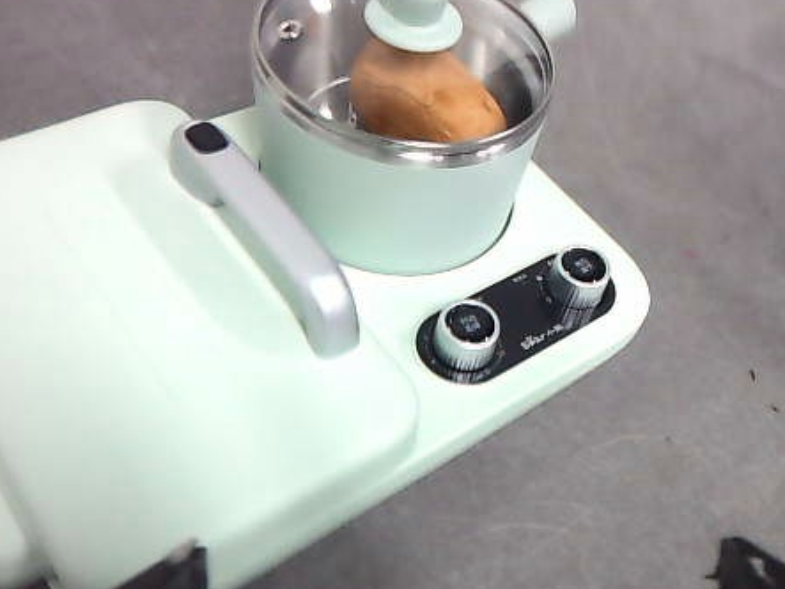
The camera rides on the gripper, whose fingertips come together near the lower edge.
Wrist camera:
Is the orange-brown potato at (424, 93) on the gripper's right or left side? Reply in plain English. The answer is left.
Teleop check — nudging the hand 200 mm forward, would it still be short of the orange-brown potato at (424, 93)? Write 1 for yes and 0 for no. 1
